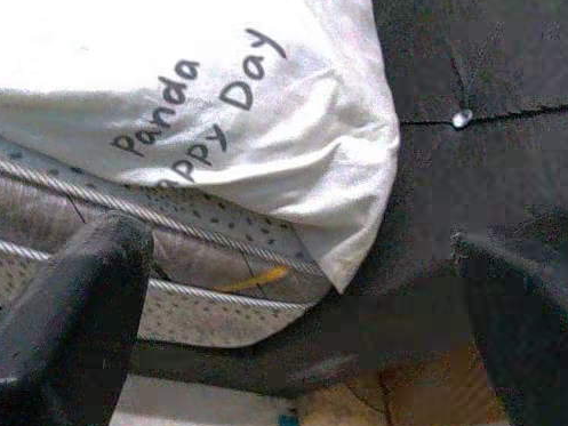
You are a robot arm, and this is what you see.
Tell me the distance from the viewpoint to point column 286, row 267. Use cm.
44.1cm

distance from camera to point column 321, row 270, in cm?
43.4cm

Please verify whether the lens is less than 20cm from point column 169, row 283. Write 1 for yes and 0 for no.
0

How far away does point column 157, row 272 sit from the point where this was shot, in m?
0.411m

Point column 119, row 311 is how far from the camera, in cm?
7.9cm

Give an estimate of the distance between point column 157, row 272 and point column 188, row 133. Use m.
0.148m

